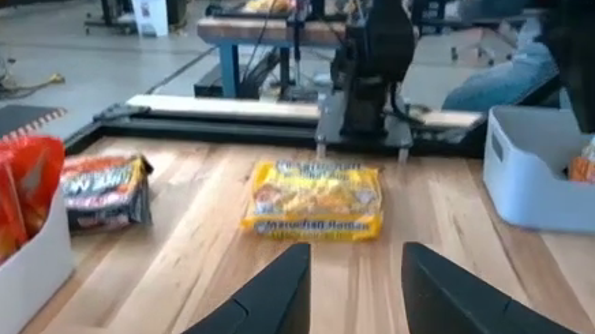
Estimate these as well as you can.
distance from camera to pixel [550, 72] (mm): 527
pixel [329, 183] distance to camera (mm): 449
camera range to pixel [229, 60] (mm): 1669
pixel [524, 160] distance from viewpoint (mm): 392
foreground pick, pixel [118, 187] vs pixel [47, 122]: pixel [118, 187]
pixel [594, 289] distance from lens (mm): 348
